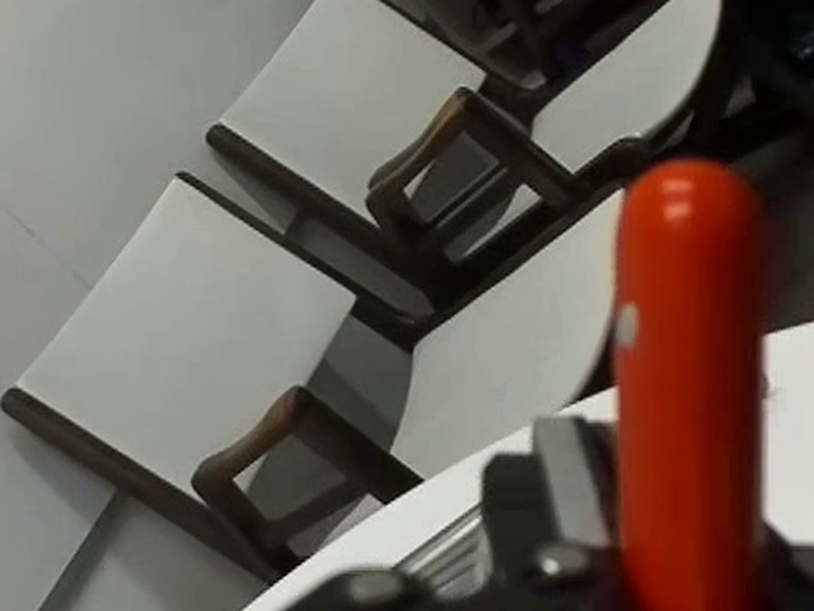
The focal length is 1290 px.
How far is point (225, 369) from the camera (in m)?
1.77
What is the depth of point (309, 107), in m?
2.15
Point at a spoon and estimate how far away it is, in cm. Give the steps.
Location: (690, 337)
Edges: (618, 475), (760, 475)
Apparent size = 760 - 618 = 142 px
Actual size ~ 1.3 cm
Distance from the camera = focal length * actual size / apparent size = 1290 * 1.3 / 142 = 11.8 cm
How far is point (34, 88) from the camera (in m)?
1.88
